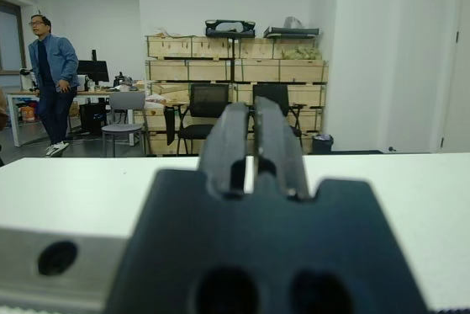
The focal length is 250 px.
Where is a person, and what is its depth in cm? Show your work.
Location: (53, 93)
Endpoints: (37, 86), (77, 79)
Size in the image = √((77 − 37)² + (86 − 79)²) = 41 px
Actual size ≈ 46.5 cm
Distance from the camera = focal length × actual size ÷ size in the image = 250 × 46.5 ÷ 41 = 283.5 cm
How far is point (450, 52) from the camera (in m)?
2.517
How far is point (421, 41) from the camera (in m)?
2.584
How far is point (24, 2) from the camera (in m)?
4.676
